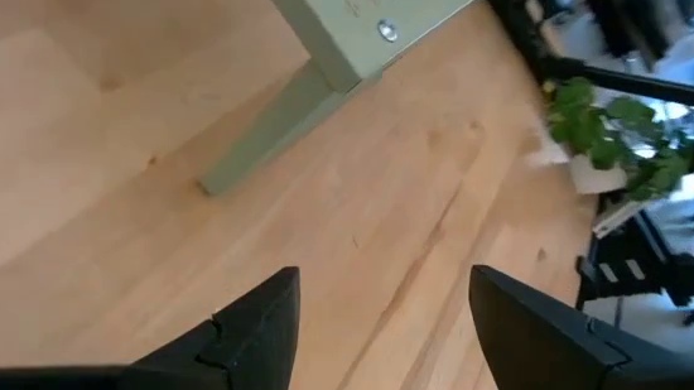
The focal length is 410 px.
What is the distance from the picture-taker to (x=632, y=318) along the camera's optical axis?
2768 millimetres

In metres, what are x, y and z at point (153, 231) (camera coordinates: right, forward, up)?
(-0.110, 0.230, -0.021)

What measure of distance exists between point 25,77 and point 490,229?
15.86 inches

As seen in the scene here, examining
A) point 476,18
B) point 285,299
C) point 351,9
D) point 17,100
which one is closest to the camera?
point 285,299

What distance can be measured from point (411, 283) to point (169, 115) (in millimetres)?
224

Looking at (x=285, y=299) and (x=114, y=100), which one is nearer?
(x=285, y=299)

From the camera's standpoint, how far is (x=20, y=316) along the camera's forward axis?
184mm

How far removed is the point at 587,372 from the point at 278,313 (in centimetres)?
5.5

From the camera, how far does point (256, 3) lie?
1.074ft

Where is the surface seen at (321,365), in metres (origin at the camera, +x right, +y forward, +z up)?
(-0.017, 0.269, -0.114)

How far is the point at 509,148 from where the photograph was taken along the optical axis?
0.513m

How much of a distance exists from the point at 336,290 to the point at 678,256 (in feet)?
2.457

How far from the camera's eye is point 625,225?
0.700m

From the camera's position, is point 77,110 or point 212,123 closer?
point 77,110

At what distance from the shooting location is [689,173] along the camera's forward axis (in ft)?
1.940

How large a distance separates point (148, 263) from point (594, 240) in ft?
1.979

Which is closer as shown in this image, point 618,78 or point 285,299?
point 285,299

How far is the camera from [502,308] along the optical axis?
0.087 meters

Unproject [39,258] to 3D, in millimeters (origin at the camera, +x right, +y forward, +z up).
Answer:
(-149, 195, -31)

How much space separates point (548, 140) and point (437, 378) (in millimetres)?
406

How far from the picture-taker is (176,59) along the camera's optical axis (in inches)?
10.63

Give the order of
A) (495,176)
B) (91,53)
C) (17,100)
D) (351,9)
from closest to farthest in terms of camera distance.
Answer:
(351,9) < (17,100) < (91,53) < (495,176)

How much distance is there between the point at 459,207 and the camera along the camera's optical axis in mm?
414
